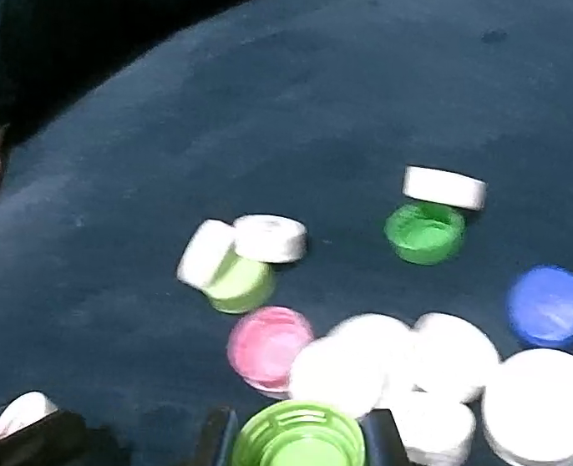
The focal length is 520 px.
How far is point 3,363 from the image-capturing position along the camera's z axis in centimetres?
27.7

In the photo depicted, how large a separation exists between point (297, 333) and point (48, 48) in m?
0.413

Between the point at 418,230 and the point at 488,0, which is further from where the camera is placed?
the point at 488,0

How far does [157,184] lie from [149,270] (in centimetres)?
7.8

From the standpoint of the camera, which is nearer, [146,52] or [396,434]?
[396,434]

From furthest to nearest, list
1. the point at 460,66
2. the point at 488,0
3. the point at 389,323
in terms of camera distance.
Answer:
the point at 488,0 → the point at 460,66 → the point at 389,323

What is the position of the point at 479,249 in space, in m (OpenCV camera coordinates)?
(0.079, 0.005, 0.201)

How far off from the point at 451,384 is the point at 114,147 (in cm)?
33.2

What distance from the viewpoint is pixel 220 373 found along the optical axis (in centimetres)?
21.0

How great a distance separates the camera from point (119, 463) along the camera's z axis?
19.8cm

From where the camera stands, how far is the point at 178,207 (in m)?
0.305

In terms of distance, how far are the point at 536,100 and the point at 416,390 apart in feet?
0.580

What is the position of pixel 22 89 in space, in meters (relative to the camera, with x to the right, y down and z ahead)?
(-0.274, -0.158, 0.478)

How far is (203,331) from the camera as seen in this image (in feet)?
0.752

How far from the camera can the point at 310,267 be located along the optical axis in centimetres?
23.1

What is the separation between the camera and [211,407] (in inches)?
7.89

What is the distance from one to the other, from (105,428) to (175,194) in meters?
0.152

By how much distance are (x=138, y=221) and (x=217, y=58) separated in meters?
0.176

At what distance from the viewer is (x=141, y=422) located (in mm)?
208

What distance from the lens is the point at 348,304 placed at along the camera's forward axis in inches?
8.24

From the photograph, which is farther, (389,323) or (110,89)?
(110,89)

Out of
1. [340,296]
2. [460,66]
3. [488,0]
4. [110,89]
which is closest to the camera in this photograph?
[340,296]

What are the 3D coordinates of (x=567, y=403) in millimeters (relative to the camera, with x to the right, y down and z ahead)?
(87, 50, 136)
